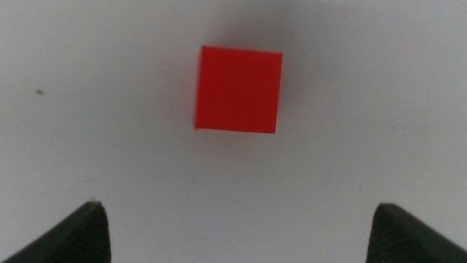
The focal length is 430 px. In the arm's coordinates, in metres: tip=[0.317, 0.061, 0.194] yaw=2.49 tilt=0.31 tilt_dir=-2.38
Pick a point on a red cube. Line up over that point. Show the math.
Red cube: pixel (237, 89)
Spot straight below the gripper: (211, 155)
Gap right in the image ≈ 0.013 m
Gap up in the image ≈ 0.046 m
Image right, in the arm's axes = (cos(yaw), sin(yaw)) = (cos(2.49), sin(2.49)) = (-0.795, 0.606)
Image up, in the arm's axes = (-sin(yaw), cos(yaw)) = (-0.606, -0.795)
Move = gap right × image right + gap up × image up = 0.013 × (-0.795, 0.606) + 0.046 × (-0.606, -0.795) = (-0.038, -0.029) m
Target = tip + move = (0.317, 0.061) + (-0.038, -0.029) = (0.279, 0.032) m
Length of the move = √((-0.038)² + (-0.029)²) = 0.048 m
Lined up already (within 0.02 m)? 0.048 ≥ 0.02, so no
